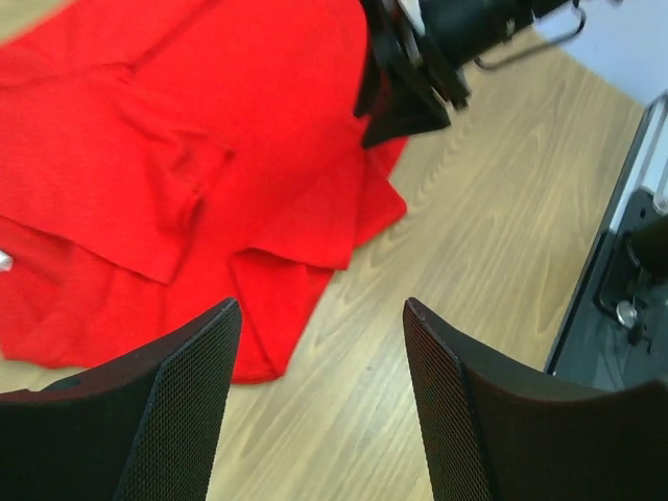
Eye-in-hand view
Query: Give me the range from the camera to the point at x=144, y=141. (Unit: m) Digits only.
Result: 0.366
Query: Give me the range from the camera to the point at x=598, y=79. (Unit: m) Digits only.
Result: 0.600
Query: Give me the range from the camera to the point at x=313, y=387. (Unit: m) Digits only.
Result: 0.324
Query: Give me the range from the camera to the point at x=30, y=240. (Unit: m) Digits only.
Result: 0.309
